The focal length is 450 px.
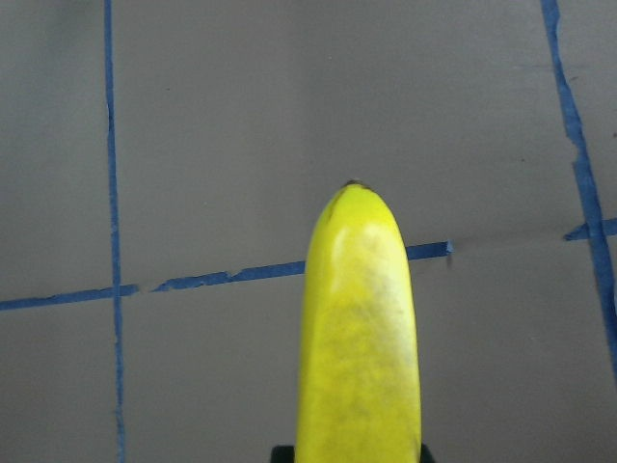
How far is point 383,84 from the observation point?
0.345 meters

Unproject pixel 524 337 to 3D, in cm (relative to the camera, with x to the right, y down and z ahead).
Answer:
(13.9, 6.9, 28.8)

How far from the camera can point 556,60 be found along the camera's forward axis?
29.8cm

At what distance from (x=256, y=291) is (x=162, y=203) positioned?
0.130 metres

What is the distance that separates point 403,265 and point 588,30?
25.7cm

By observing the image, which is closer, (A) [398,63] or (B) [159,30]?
(A) [398,63]

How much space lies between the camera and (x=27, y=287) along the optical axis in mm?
475

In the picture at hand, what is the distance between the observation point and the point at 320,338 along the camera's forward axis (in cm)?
13.5

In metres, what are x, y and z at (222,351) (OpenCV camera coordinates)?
(-0.073, 0.102, 0.374)

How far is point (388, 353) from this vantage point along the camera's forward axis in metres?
0.131

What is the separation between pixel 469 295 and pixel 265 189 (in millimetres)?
180

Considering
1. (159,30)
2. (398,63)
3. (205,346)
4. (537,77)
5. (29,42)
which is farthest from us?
(29,42)

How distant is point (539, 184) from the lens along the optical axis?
294 millimetres

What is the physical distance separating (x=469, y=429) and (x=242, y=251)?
0.215m

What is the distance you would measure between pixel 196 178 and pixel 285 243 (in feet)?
0.360

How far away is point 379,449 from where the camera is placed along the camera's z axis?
124 millimetres

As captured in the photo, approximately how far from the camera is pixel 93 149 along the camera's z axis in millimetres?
459

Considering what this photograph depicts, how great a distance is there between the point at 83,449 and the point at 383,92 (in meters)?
0.421

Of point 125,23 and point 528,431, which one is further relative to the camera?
point 125,23

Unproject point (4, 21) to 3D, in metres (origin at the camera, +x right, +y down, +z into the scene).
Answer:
(-0.376, -0.257, 0.545)

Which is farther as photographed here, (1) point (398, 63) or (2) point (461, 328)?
(1) point (398, 63)

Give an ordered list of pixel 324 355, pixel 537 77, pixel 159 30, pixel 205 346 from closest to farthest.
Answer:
pixel 324 355
pixel 537 77
pixel 205 346
pixel 159 30

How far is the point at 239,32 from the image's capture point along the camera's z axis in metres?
0.404
